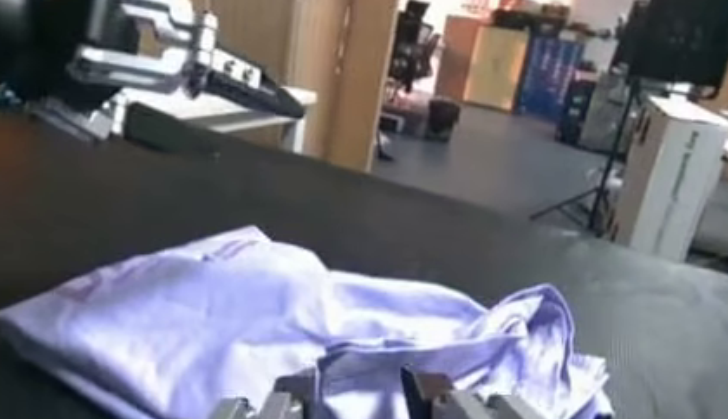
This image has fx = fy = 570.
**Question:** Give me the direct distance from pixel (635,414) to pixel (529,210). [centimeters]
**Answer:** They're about 344.8cm apart.

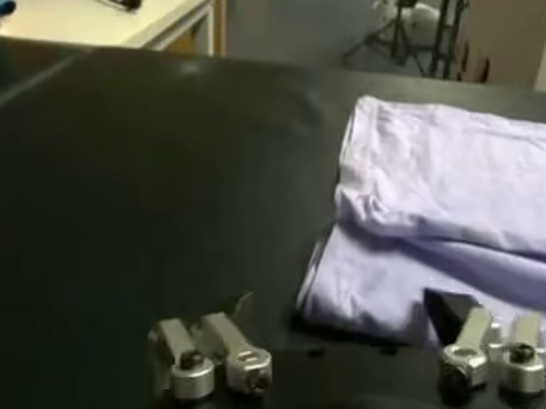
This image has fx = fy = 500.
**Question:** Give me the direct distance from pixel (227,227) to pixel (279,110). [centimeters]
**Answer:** They're about 17.9cm apart.

